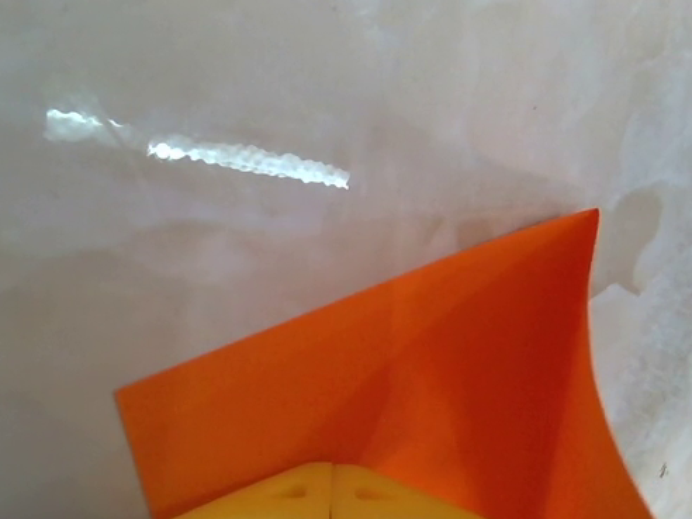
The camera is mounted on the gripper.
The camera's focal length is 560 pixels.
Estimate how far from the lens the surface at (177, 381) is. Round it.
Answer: About 0.07 metres.
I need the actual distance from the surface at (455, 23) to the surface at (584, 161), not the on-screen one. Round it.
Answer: About 0.05 metres.
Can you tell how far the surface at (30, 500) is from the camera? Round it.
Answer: About 0.06 metres.
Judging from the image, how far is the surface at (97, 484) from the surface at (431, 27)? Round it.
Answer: About 0.08 metres.
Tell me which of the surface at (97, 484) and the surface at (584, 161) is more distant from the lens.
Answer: The surface at (584, 161).
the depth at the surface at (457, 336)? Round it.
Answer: About 0.10 metres.
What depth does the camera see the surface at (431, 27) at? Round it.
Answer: About 0.08 metres.
